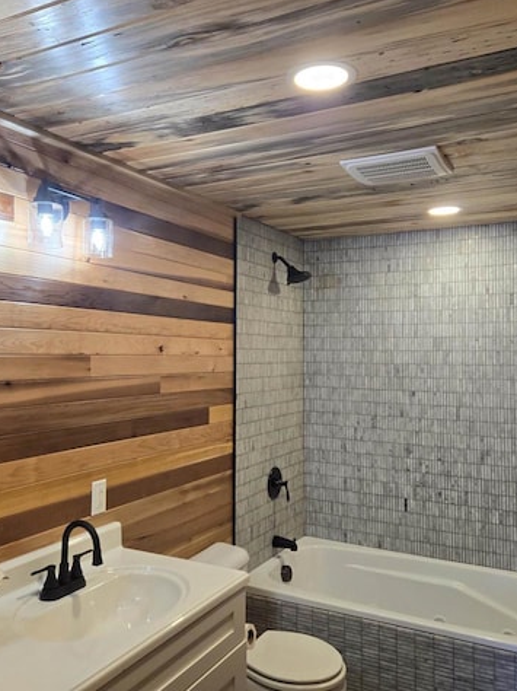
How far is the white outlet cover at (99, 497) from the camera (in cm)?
214.5
